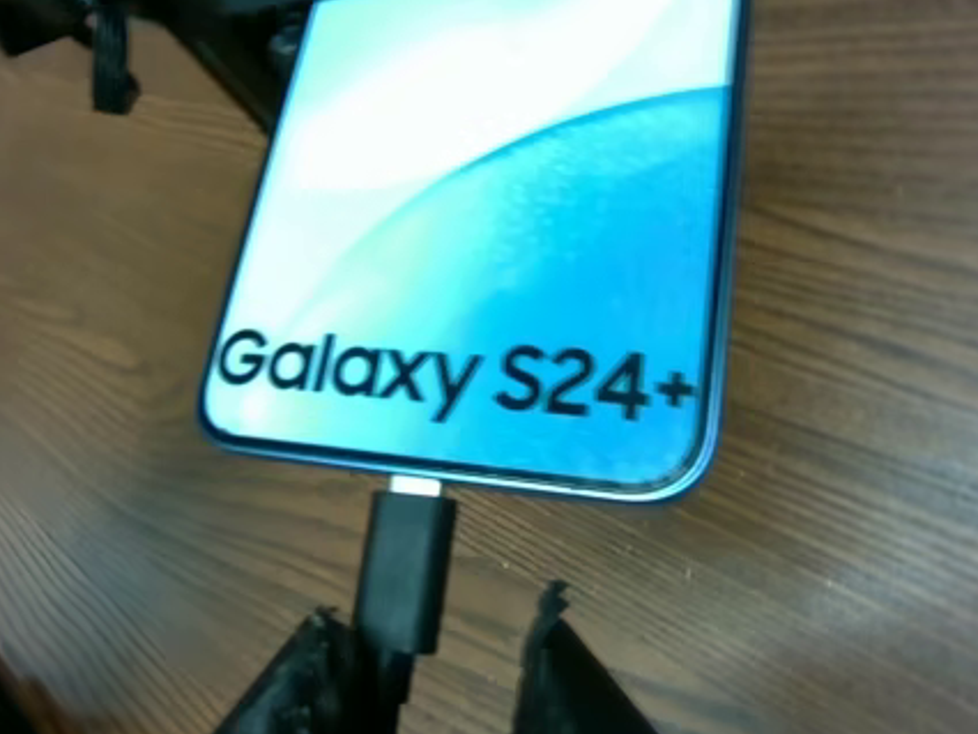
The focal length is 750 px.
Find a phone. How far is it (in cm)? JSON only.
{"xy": [472, 334], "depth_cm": 10.1}
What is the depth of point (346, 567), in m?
0.326
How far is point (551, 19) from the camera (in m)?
0.113
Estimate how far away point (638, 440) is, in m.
0.089
